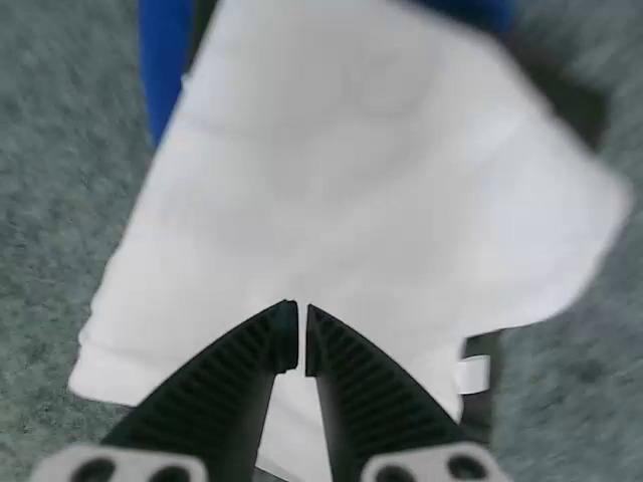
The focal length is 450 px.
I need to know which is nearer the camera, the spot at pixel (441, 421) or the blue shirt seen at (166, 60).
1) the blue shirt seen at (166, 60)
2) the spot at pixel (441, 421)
2)
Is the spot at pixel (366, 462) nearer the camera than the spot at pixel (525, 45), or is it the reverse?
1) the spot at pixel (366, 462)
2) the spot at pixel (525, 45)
1)
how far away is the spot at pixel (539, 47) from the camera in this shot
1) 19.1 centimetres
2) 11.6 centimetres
1)
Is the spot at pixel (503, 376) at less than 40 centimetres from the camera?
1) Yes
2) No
1)
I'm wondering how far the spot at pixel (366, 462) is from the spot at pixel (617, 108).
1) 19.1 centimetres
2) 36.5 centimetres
1)
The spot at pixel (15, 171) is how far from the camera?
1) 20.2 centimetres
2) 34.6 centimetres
1)
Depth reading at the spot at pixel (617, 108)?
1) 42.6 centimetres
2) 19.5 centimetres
2)
